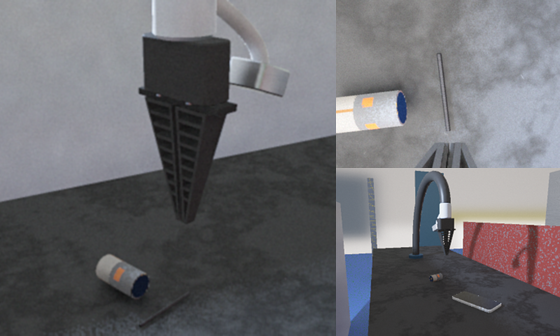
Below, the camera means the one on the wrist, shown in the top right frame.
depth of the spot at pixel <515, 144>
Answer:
226 millimeters
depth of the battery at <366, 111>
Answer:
195 millimeters
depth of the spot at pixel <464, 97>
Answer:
213 millimeters
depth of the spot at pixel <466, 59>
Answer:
202 millimeters
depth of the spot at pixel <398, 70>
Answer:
209 millimeters
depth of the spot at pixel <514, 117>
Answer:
217 millimeters
